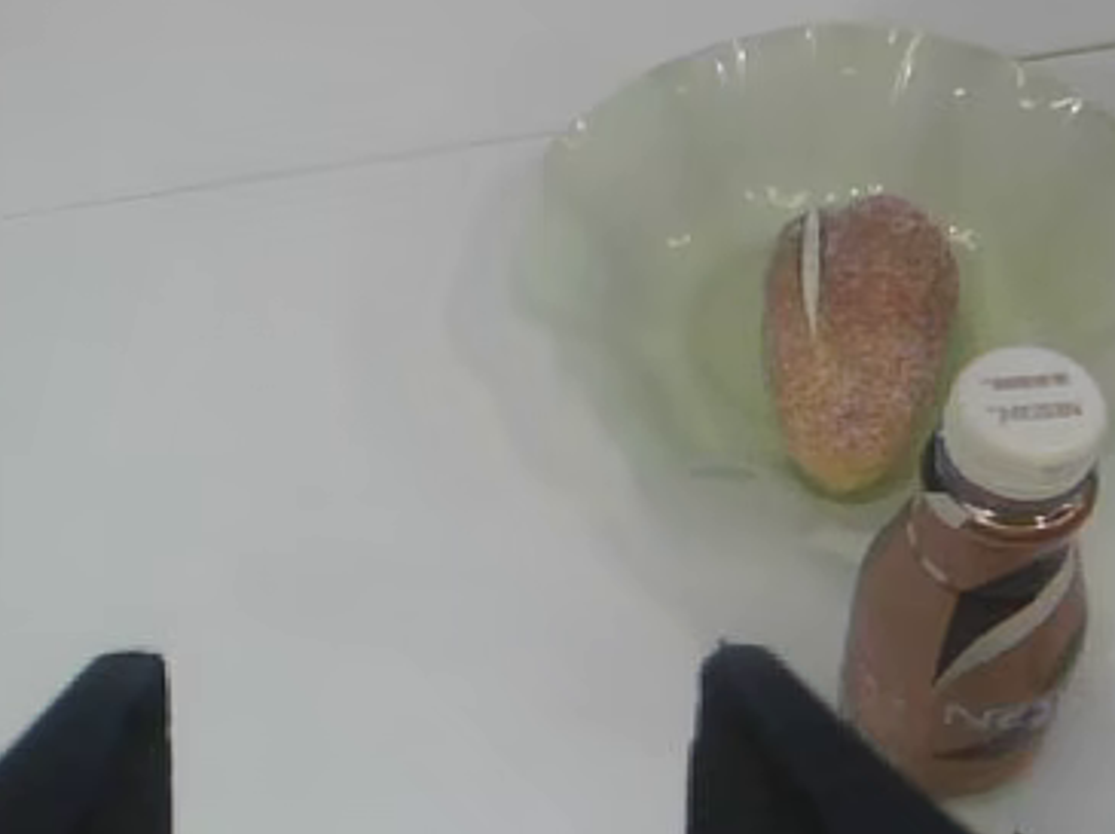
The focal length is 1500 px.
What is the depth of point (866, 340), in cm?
47.4
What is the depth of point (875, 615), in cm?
39.3
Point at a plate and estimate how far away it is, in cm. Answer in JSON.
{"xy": [643, 178], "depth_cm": 56.7}
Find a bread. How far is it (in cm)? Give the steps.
Pixel: (856, 334)
Edge pixels: (859, 197), (859, 496)
Size in pixels = 496 - 197 = 299 px
Actual size ≈ 10.3 cm
Distance = focal length * actual size / size in pixels = 1500 * 10.3 / 299 = 51.7 cm
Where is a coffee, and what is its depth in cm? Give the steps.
Pixel: (979, 575)
Edge pixels: (888, 525), (1088, 616)
Size in pixels = sqrt((1088 - 888)^2 + (616 - 525)^2) = 220 px
Actual size ≈ 5.2 cm
Distance = focal length * actual size / size in pixels = 1500 * 5.2 / 220 = 35.5 cm
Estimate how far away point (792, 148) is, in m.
0.58
